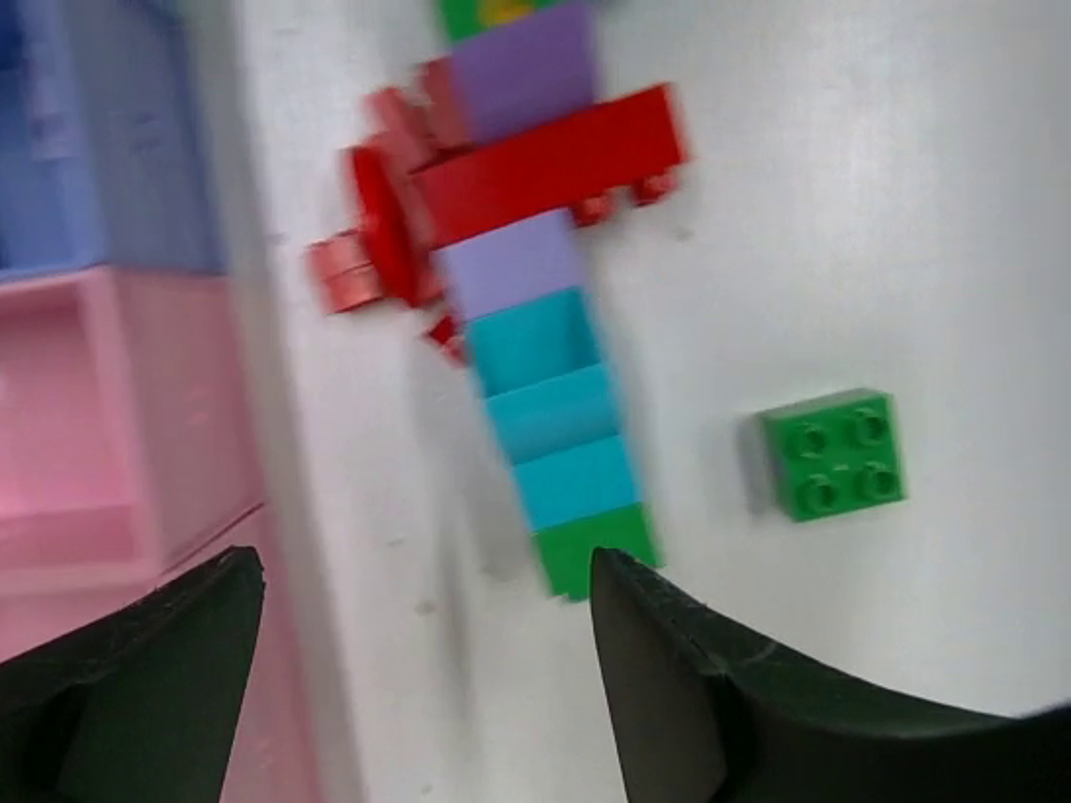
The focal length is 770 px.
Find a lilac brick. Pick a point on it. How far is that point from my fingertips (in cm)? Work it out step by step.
Where the fingertips would meet: pixel (419, 564), depth ≈ 14.9 cm
Lilac brick: pixel (525, 73), depth ≈ 17.1 cm
Ahead = object depth - fingertip depth = 17.1 - 14.9 = 2.2 cm
Right of the fingertips ≈ 2.3 cm
Down from the fingertips ≈ -10.8 cm
Total distance = √(ahead² + right² + down²) = √(2.2² + 2.3² + (-10.8)²) = 11.3 cm
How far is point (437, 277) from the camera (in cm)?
21.8
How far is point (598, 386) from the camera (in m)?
0.180
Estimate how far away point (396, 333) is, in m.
0.242
